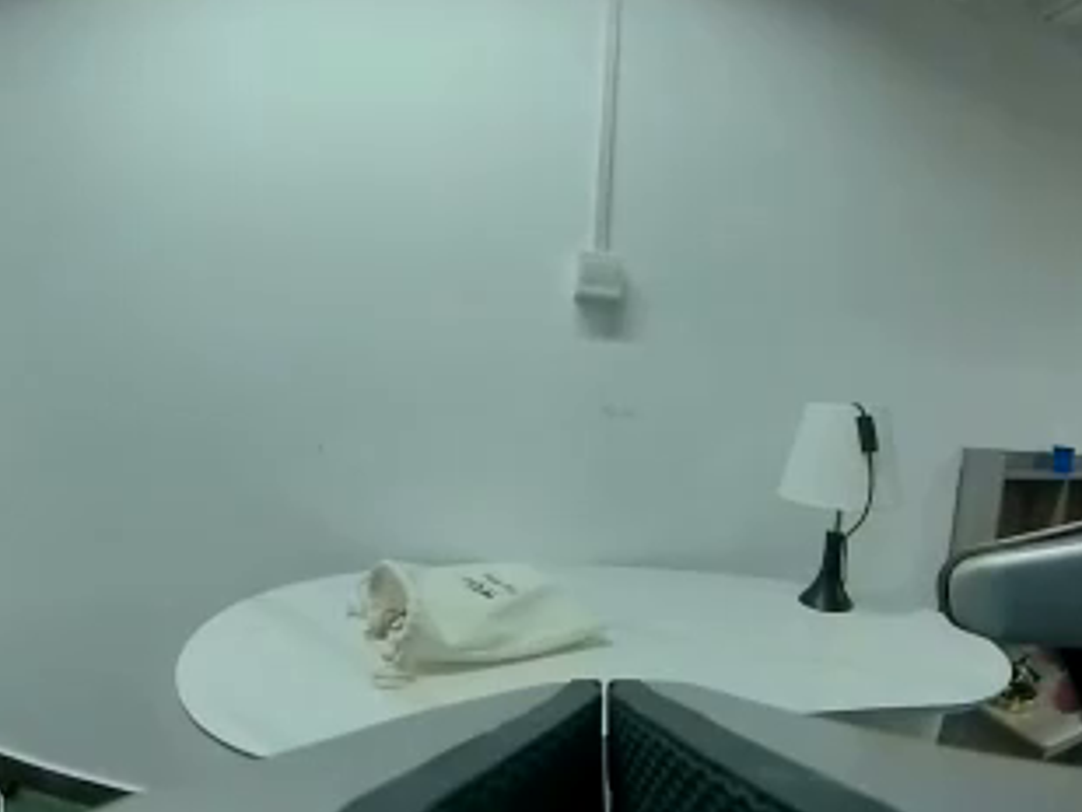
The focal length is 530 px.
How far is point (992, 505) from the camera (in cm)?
115.1
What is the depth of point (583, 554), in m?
1.060
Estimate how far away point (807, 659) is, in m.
0.689
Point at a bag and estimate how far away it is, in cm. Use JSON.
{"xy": [463, 607], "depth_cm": 66.0}
